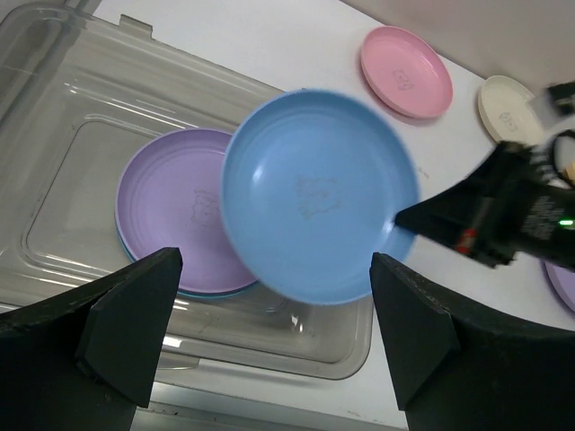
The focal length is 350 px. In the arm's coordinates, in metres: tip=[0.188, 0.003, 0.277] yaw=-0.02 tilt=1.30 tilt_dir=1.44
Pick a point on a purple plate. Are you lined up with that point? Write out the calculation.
Purple plate: at (168, 188)
Going straight down, the gripper lands at: (190, 322)
Error right in the picture ≈ -0.044 m
Error up in the picture ≈ 0.138 m
Picture right, in the arm's axes = (cos(yaw), sin(yaw)) = (cos(-0.02), sin(-0.02)) = (1.000, -0.020)
Picture up, in the arm's axes = (-sin(yaw), cos(yaw)) = (0.020, 1.000)
Move = error right × picture right + error up × picture up = -0.044 × (1.000, -0.020) + 0.138 × (0.020, 1.000) = (-0.041, 0.139) m
Target = tip + move = (0.188, 0.003) + (-0.041, 0.139) = (0.147, 0.142) m
Distance to move = √((-0.041)² + 0.139²) = 0.145 m
Lined up (within 0.02 m)? 0.145 ≥ 0.02, so no
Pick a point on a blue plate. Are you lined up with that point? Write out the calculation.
Blue plate: at (318, 174)
Going straight down, the gripper lands at: (190, 322)
Error right in the picture ≈ 0.087 m
Error up in the picture ≈ 0.126 m
Picture right, in the arm's axes = (cos(yaw), sin(yaw)) = (cos(-0.02), sin(-0.02)) = (1.000, -0.020)
Picture up, in the arm's axes = (-sin(yaw), cos(yaw)) = (0.020, 1.000)
Move = error right × picture right + error up × picture up = 0.087 × (1.000, -0.020) + 0.126 × (0.020, 1.000) = (0.090, 0.124) m
Target = tip + move = (0.188, 0.003) + (0.090, 0.124) = (0.278, 0.127) m
Distance to move = √(0.090² + 0.124²) = 0.153 m
Lined up (within 0.02 m)? 0.153 ≥ 0.02, so no
